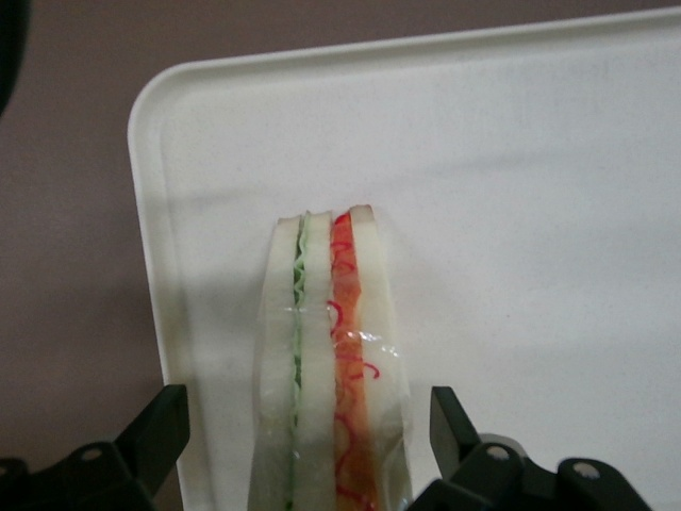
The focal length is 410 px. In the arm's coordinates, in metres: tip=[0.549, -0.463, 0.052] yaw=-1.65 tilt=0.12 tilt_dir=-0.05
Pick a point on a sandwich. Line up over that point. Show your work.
Sandwich: pixel (335, 374)
Spot straight below the gripper: (312, 393)
Offset right in the picture ≈ 0.010 m
Offset up in the picture ≈ 0.013 m
Picture right, in the arm's axes = (cos(yaw), sin(yaw)) = (cos(-1.65), sin(-1.65)) = (-0.079, -0.997)
Picture up, in the arm's axes = (-sin(yaw), cos(yaw)) = (0.997, -0.079)
Move = offset right × picture right + offset up × picture up = 0.010 × (-0.079, -0.997) + 0.013 × (0.997, -0.079) = (0.012, -0.011) m
Goal = tip + move = (0.549, -0.463) + (0.012, -0.011) = (0.561, -0.474) m
Length of the move = √(0.012² + (-0.011)²) = 0.016 m
Lined up before moving (within 0.02 m)? 0.016 < 0.02, so yes
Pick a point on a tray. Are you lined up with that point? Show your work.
Tray: pixel (511, 161)
Spot straight below the gripper: (312, 393)
Offset right in the picture ≈ 0.097 m
Offset up in the picture ≈ 0.099 m
Picture right, in the arm's axes = (cos(yaw), sin(yaw)) = (cos(-1.65), sin(-1.65)) = (-0.079, -0.997)
Picture up, in the arm's axes = (-sin(yaw), cos(yaw)) = (0.997, -0.079)
Move = offset right × picture right + offset up × picture up = 0.097 × (-0.079, -0.997) + 0.099 × (0.997, -0.079) = (0.091, -0.105) m
Goal = tip + move = (0.549, -0.463) + (0.091, -0.105) = (0.640, -0.568) m
Length of the move = √(0.091² + (-0.105)²) = 0.139 m
Lined up (within 0.02 m)? 0.139 ≥ 0.02, so no
